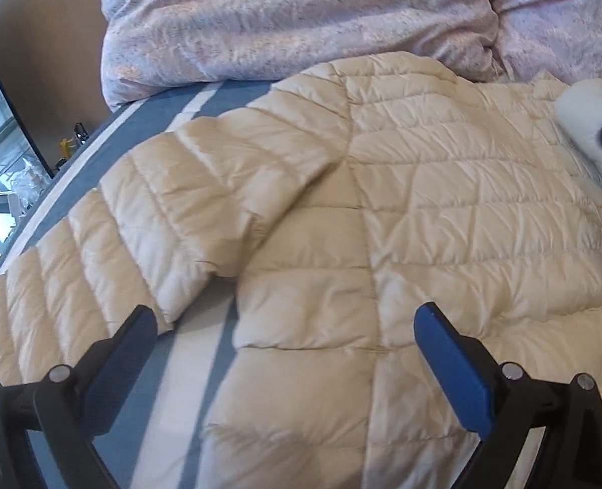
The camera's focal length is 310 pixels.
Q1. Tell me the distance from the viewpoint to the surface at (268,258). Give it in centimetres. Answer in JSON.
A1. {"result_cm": 16.9}

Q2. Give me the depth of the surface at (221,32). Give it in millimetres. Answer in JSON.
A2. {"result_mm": 333}

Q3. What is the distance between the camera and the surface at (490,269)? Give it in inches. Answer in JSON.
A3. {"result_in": 5.7}

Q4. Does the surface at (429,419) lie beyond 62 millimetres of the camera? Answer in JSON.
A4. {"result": true}

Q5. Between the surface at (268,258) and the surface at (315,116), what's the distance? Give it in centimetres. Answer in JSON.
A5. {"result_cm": 14.9}

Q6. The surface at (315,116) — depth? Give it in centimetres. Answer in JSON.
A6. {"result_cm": 25.3}

